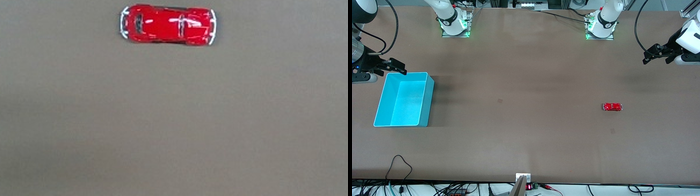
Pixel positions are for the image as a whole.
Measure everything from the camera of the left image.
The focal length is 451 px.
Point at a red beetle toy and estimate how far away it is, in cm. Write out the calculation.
Location: (167, 24)
Edge pixels: (119, 21), (215, 27)
Size in pixels = sqrt((215 - 119)**2 + (27 - 21)**2) = 96 px
Actual size ~ 11.9 cm
Depth = focal length * actual size / size in pixels = 451 * 11.9 / 96 = 55.9 cm
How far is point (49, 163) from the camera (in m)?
0.584
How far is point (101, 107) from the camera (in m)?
0.578
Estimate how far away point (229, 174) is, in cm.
59.0
